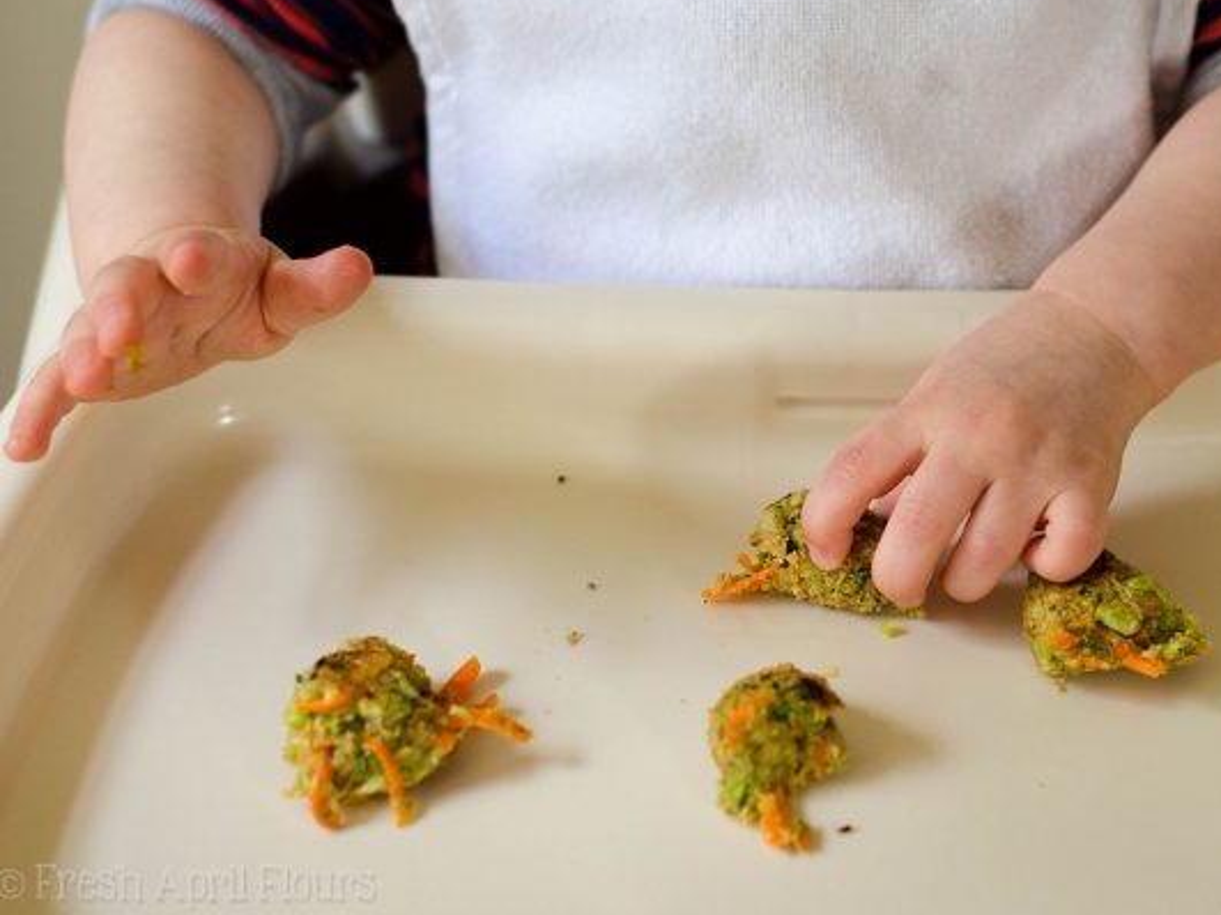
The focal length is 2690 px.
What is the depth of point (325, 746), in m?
0.550
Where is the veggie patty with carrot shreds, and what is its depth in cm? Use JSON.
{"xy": [380, 725], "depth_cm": 54.9}
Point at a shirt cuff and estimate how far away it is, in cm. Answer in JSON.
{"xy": [240, 44], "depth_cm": 76.2}
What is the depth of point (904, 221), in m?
0.744
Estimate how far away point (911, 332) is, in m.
0.669
